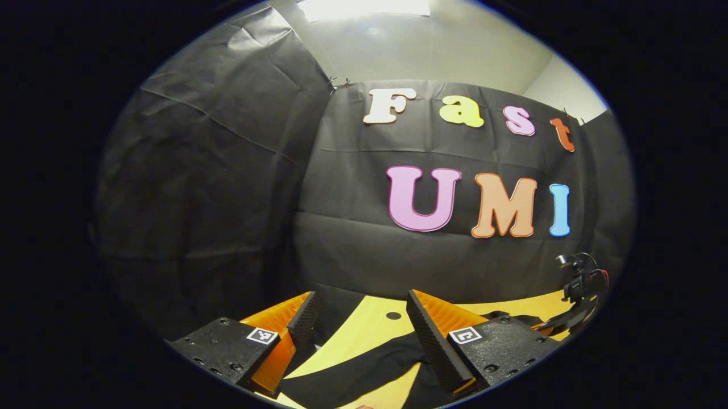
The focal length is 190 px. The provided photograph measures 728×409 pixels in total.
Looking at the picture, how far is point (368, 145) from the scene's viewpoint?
0.812m

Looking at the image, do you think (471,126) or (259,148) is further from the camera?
(471,126)

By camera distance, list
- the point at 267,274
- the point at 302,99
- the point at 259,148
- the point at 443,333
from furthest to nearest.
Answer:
the point at 302,99 > the point at 267,274 > the point at 259,148 > the point at 443,333

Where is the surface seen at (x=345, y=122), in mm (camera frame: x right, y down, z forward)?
(-97, -508, 866)

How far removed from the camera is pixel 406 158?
29.55 inches

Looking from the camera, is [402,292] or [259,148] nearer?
[259,148]

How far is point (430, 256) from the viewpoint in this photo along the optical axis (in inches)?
25.80

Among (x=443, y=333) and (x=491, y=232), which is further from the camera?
(x=491, y=232)

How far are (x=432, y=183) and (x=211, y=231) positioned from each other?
78.9 cm

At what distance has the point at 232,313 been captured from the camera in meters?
0.354

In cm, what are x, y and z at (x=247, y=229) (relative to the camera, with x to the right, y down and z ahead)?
(-36.0, 8.0, 47.0)

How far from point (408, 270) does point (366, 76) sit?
5.014 ft

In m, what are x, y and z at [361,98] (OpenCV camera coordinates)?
(-0.013, -0.715, 0.876)

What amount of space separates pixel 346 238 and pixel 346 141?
0.535m

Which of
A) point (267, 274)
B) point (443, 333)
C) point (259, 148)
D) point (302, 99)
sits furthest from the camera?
point (302, 99)

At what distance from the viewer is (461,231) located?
0.640 meters

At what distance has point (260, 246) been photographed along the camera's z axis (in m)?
0.534

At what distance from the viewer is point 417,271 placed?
0.656 metres

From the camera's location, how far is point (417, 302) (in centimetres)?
11.4

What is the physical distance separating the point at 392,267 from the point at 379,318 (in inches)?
10.20

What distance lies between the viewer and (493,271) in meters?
0.569

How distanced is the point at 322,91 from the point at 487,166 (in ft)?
3.168

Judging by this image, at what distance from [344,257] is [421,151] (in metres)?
0.621
